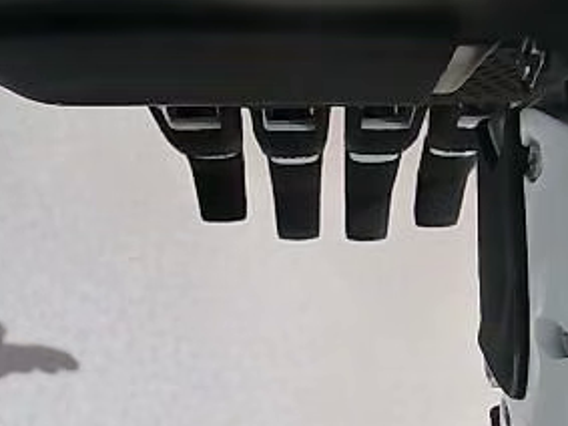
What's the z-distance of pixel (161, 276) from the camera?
74.2 cm
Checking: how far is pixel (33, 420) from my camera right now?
61.2 cm
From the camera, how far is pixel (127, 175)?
76.8 cm
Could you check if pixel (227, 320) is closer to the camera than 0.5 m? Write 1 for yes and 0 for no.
0
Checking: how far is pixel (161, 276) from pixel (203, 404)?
15.1 cm
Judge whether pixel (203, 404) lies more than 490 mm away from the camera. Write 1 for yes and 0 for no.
1
